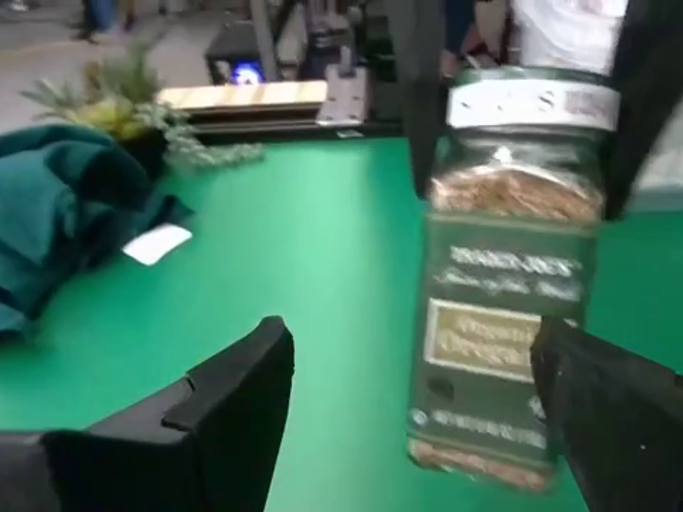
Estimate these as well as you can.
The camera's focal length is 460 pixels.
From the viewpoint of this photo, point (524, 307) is 107 mm away.
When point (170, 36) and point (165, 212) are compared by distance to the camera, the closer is point (165, 212).
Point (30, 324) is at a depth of 342 mm.
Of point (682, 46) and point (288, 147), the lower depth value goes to point (682, 46).
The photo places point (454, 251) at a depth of 112 mm.
